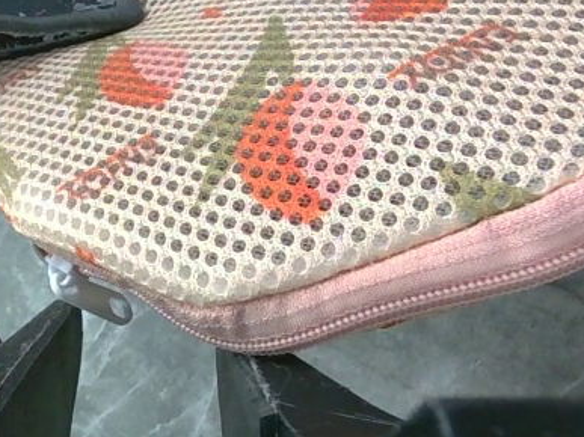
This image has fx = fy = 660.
**how far away is the point at (x=468, y=94) from the camera in this shot
Measure in millimeters.**
116 millimetres.

**distance camera the point at (x=177, y=192)
Measure in millimeters.**
117 millimetres.

**Judging from the image, how far is the point at (x=320, y=389) from the point at (x=468, y=94), in millimeters?**
56 millimetres.

**What's the distance to the point at (x=320, y=389) from the camera position, in millimeters?**
92 millimetres.

